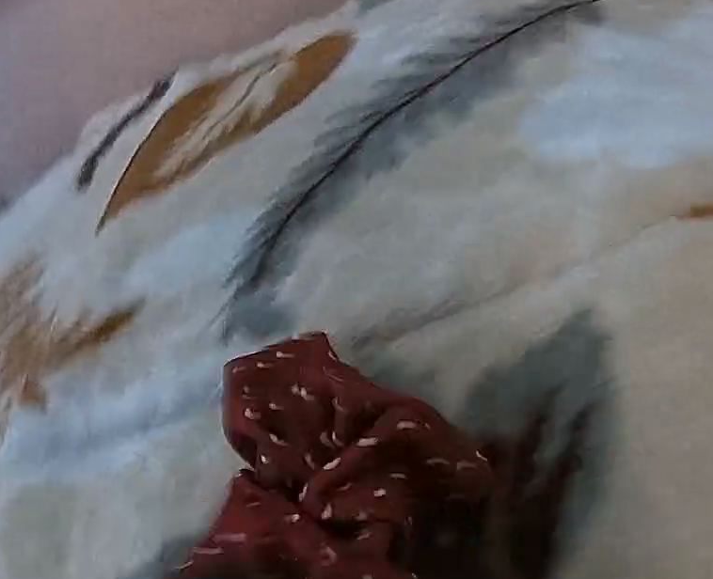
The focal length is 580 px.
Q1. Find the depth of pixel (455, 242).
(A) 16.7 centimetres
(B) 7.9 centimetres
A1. A

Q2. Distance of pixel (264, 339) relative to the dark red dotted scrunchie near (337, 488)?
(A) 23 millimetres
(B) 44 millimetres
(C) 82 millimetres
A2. C

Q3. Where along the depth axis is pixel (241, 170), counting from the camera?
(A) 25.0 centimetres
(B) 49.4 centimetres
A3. A

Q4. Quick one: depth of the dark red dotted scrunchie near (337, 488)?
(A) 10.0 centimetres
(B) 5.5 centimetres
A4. A

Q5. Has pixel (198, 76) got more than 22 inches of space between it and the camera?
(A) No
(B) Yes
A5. A

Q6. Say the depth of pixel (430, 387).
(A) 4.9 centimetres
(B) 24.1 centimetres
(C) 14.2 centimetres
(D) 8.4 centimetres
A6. C

